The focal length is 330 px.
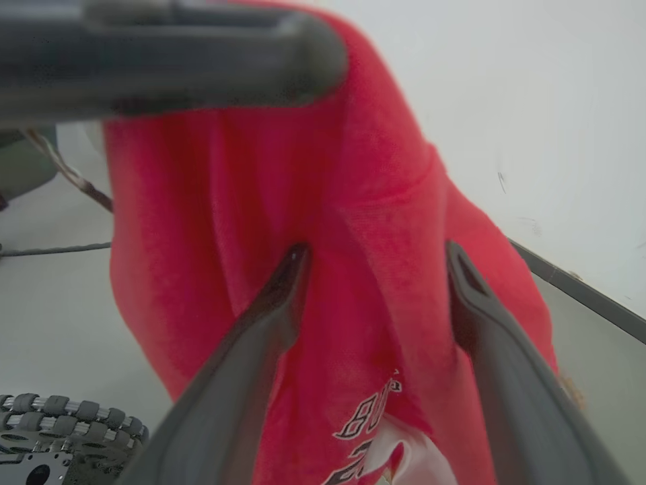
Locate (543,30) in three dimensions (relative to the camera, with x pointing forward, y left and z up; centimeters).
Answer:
(40.3, -29.1, 28.1)

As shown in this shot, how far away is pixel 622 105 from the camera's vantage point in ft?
1.264

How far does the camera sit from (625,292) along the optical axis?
45.4 centimetres

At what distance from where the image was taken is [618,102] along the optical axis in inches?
15.24

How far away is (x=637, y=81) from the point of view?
36.1 cm

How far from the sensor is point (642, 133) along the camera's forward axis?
0.377 m

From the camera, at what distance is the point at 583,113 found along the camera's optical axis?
0.412m

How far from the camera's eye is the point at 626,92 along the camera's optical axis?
37.7 cm

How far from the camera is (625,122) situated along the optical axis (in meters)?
0.389

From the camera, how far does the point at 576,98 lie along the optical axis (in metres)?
0.409

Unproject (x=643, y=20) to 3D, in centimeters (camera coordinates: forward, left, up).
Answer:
(33.3, -37.2, 25.9)
